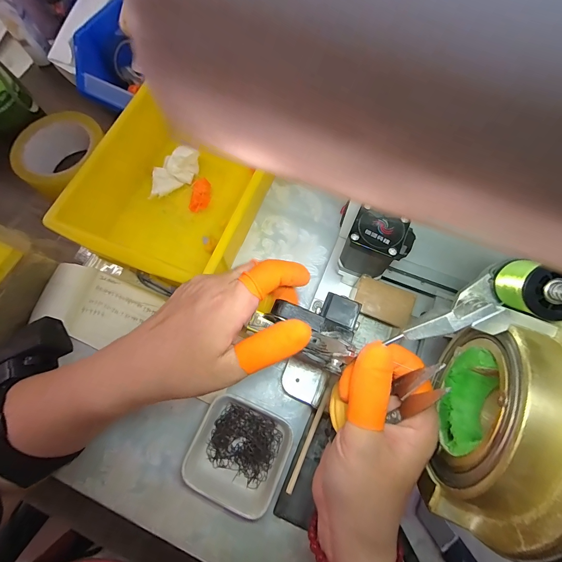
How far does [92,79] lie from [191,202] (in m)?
0.225

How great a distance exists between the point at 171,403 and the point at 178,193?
23.8cm

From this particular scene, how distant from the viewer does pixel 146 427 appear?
0.300 meters

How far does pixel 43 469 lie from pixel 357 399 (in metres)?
0.231

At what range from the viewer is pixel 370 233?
0.244 m

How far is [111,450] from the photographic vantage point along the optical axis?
0.294m

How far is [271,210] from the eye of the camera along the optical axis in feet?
1.234

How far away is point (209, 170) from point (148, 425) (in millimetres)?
291

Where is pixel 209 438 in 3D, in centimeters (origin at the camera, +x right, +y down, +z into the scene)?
(-6.7, 14.7, 28.7)

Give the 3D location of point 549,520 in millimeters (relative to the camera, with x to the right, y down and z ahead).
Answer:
(104, 93, 119)

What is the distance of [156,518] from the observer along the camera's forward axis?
277 mm

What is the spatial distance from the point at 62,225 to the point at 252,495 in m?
0.312

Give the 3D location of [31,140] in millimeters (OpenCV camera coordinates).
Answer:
(-294, -166, 362)

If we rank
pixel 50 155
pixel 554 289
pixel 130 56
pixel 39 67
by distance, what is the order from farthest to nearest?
pixel 39 67, pixel 130 56, pixel 50 155, pixel 554 289

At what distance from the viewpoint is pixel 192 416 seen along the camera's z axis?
0.300 metres

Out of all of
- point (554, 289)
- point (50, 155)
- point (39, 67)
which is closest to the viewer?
point (554, 289)

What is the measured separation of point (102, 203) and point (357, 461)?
34.2cm

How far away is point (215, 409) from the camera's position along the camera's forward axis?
285 millimetres

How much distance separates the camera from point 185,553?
268 mm

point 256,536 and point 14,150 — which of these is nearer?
point 256,536

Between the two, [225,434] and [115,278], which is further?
[115,278]

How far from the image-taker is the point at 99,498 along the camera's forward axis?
280 millimetres

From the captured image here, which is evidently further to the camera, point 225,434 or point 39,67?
point 39,67
